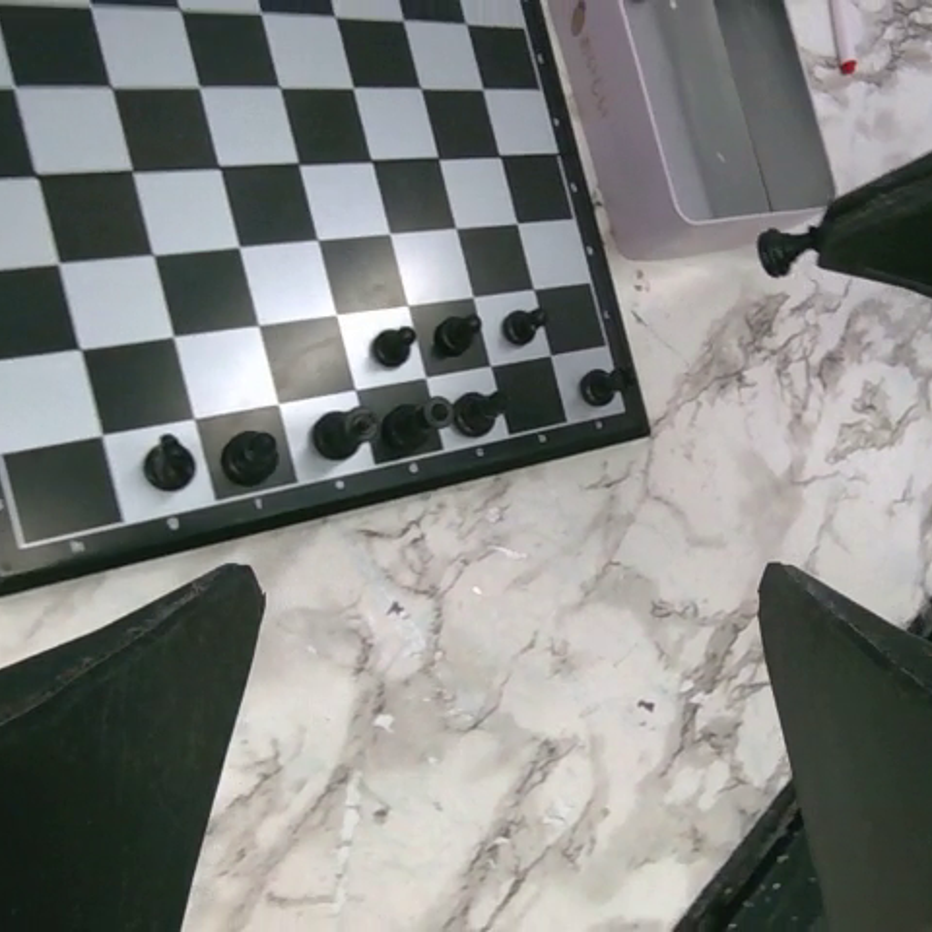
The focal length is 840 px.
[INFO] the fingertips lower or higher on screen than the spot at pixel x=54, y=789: higher
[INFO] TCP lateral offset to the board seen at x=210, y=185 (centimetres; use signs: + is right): -12
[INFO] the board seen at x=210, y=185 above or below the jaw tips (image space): above
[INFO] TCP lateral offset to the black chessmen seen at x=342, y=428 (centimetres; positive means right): -7
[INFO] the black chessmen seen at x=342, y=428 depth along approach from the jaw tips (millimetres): 143
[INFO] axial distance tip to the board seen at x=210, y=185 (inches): 8
